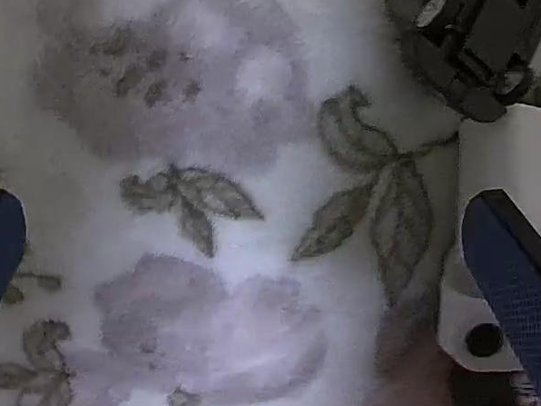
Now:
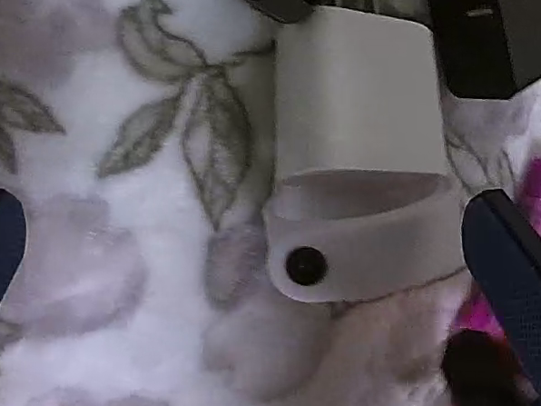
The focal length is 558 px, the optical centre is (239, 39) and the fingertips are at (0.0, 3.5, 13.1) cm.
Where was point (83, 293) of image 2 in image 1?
[262, 366]
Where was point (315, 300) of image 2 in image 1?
[488, 370]
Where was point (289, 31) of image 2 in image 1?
[473, 125]
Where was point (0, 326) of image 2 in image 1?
[176, 394]
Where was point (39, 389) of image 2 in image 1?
out of view
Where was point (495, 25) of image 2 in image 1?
out of view
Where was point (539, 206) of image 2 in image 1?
out of view
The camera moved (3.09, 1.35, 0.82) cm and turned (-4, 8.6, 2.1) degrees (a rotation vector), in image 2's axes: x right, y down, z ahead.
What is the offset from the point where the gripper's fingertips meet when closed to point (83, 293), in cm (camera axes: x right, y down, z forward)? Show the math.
In image 1: (262, 366)
Lens distortion: too large to triangulate
Depth by eye ≈ 13.6 cm
Right of the camera ≈ -4.2 cm
Down from the camera ≈ 6.9 cm
From the fingertips = (right, down, depth) − fingertips = (-4.2, 6.9, 13.6) − (0.0, 3.5, 13.1) = (-4.2, 3.4, 0.5) cm
Would the fingertips close on that exact spot? no
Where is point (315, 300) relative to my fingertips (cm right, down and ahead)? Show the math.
In image 1: (488, 370)
Lens distortion: too large to triangulate
Depth by eye ≈ 11.5 cm
Right of the camera ≈ 1.7 cm
Down from the camera ≈ 5.9 cm
From the fingertips = (right, down, depth) − fingertips = (1.7, 5.9, 11.5) − (0.0, 3.5, 13.1) = (1.7, 2.4, -1.6) cm
Would the fingertips close on that exact spot? no
